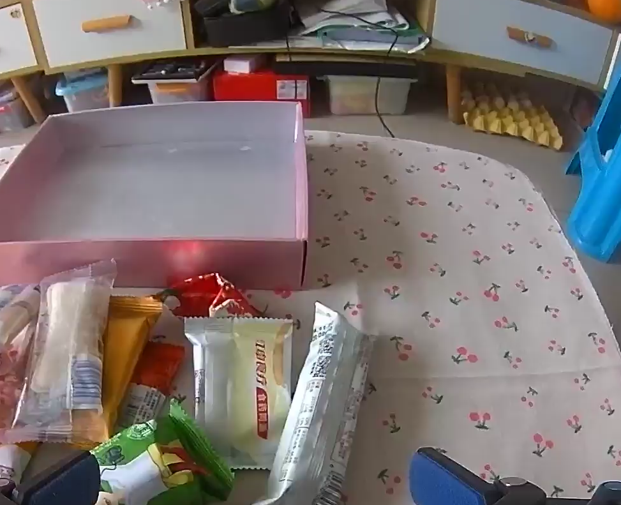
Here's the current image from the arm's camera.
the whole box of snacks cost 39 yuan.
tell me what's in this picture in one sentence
a bunch of wrapped snacks lies beside an open pink box on a table covered with a cherry-print cloth, with drawers and storage bins in the background.
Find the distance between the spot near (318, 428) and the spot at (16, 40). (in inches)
47.0
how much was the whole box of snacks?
it cost 39 yuan.
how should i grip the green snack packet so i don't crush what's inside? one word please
gently
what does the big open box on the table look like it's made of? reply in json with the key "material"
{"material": "cardboard"}
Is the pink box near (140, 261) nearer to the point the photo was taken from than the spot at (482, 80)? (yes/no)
yes
